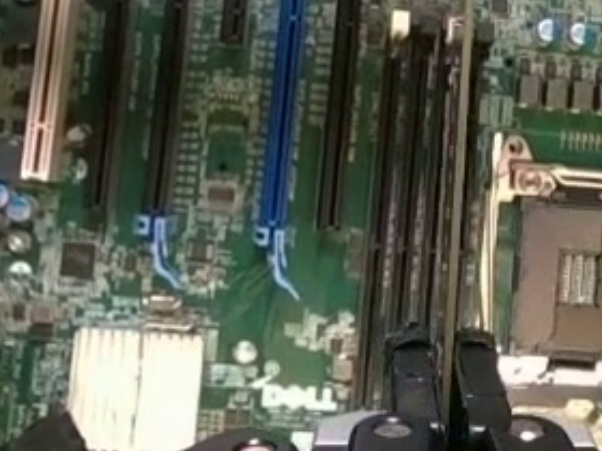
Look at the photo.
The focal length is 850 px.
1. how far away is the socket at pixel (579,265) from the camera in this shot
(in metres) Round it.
~0.31 m
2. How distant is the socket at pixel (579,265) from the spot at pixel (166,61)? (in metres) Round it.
~0.17 m
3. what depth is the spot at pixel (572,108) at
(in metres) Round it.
~0.31 m
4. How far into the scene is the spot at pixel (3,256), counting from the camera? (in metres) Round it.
~0.31 m
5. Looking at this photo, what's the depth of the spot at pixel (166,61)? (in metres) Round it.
~0.30 m
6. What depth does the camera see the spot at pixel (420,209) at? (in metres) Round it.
~0.31 m
